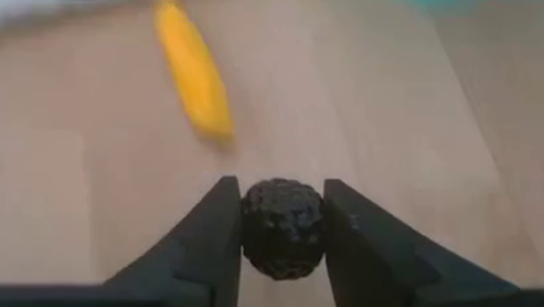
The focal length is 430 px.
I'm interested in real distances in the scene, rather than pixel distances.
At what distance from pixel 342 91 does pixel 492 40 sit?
0.07 meters

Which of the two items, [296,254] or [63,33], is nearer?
[296,254]

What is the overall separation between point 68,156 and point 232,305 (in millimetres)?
108

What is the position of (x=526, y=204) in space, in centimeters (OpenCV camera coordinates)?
(8.7, 1.7, 15.5)

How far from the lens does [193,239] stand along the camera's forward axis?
72 millimetres

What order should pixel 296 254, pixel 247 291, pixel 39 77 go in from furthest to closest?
1. pixel 39 77
2. pixel 247 291
3. pixel 296 254

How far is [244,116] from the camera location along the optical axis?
0.17 m

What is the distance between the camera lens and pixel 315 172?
15.8 cm

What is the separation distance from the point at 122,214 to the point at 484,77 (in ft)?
0.48

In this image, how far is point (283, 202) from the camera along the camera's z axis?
0.10 meters

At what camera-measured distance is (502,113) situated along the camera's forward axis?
166mm

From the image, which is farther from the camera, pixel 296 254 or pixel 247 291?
pixel 247 291

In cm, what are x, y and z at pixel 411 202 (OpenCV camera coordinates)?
(4.8, 1.7, 15.4)

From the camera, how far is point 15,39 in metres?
0.17

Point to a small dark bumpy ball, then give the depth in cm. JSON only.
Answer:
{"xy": [281, 226], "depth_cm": 9.8}

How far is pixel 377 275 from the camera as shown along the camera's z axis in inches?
2.95

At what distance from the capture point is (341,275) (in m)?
0.09
